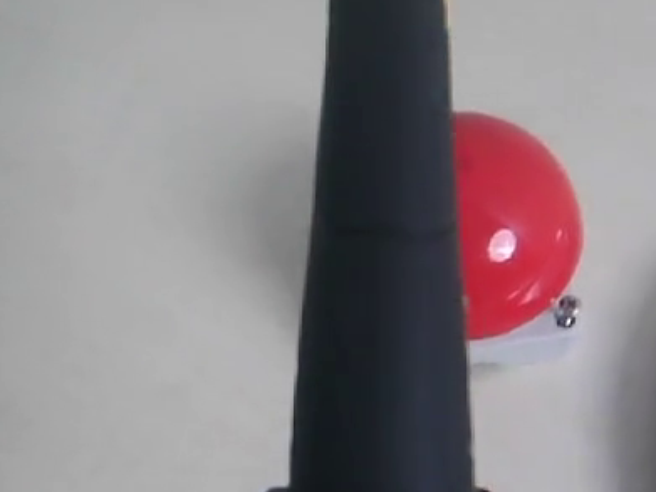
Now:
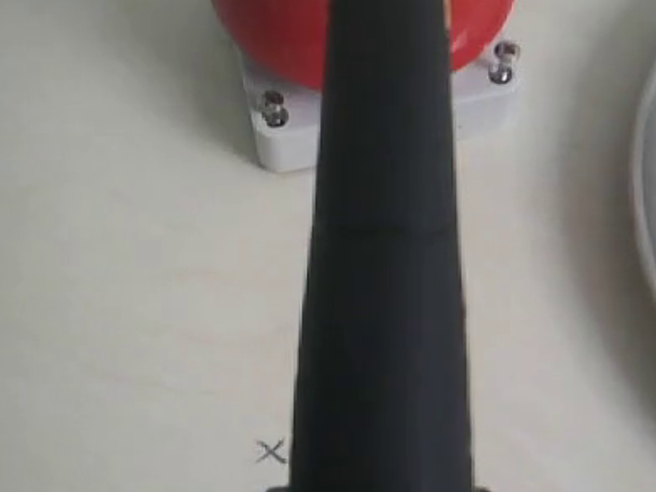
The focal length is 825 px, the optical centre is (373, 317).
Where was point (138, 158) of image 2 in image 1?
[259, 361]
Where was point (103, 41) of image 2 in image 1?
[240, 257]
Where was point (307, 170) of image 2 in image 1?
hidden
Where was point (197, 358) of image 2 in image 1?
out of view
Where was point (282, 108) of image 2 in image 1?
hidden
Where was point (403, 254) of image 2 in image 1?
moved
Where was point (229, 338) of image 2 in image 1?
out of view
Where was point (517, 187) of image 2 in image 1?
[573, 412]
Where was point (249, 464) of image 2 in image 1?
out of view
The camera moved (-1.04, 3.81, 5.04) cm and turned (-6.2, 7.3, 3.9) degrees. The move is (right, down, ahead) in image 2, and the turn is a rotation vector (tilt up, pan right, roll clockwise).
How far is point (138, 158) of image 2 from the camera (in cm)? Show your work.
Same point in image 1: (259, 361)
Lens distortion: small
Without the rotation = (259, 361) rotated by (6.2, -7.3, -3.9) degrees = (150, 283)
Parallax in y = 283 − 158 = 125 px
Pixels from centre = 283 − 317 = -34 px
Depth = (focal length × move down − pixels from centre × move ahead) ÷ parallax = (825 × 3.81 − (-34) × 5.04) ÷ 125 = (3143.25 − (-171.36)) ÷ 125 = 3314.61 ÷ 125 = 26.5 cm
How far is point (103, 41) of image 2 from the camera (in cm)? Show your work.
Same point in image 1: (240, 257)
Lens distortion: small
Without the rotation = (240, 257) rotated by (6.2, -7.3, -3.9) degrees = (120, 176)
Parallax in y = 176 − 41 = 135 px
Pixels from centre = 176 − 317 = -141 px
Depth = (focal length × move down − pixels from centre × move ahead) ÷ parallax = (825 × 3.81 − (-141) × 5.04) ÷ 135 = (3143.25 − (-710.64)) ÷ 135 = 3853.89 ÷ 135 = 28.5 cm
